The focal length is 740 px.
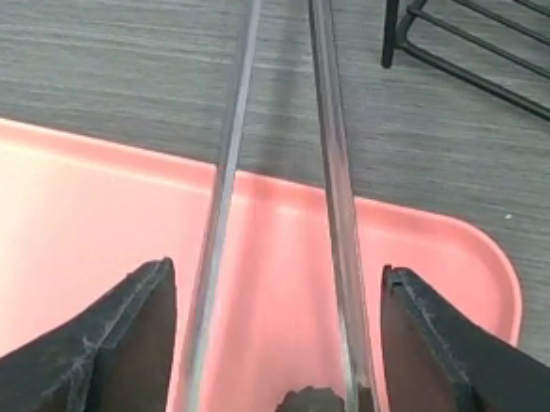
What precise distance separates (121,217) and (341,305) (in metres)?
0.10

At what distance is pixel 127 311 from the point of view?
0.12m

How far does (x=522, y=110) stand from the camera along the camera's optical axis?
322 mm

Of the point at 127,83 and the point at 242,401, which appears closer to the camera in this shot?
the point at 242,401

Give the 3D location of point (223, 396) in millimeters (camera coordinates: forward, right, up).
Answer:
(282, -20, -72)

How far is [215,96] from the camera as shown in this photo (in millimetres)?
338

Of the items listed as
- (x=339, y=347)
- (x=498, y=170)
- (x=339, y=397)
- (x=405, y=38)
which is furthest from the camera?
(x=405, y=38)

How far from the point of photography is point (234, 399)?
28.1cm

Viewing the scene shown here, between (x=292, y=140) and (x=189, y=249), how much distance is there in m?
0.07

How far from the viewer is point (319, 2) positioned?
0.35m

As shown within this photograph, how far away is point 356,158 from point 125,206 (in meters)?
0.10

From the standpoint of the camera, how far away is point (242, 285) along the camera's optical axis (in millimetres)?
298

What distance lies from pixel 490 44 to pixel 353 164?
0.268ft

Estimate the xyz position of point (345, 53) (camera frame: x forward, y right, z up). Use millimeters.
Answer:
(341, 33, 71)

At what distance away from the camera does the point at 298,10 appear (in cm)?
35.3

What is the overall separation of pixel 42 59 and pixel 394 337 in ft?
0.91

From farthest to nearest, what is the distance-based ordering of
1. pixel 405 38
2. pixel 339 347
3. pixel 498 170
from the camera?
pixel 405 38
pixel 498 170
pixel 339 347

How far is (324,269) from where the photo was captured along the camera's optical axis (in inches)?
11.73

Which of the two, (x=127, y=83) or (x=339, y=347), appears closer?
(x=339, y=347)

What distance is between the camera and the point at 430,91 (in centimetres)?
33.0

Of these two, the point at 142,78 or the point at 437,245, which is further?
the point at 142,78

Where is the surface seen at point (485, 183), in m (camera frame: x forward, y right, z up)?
(0.310, 0.089, 0.010)

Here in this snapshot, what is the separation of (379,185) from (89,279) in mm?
127
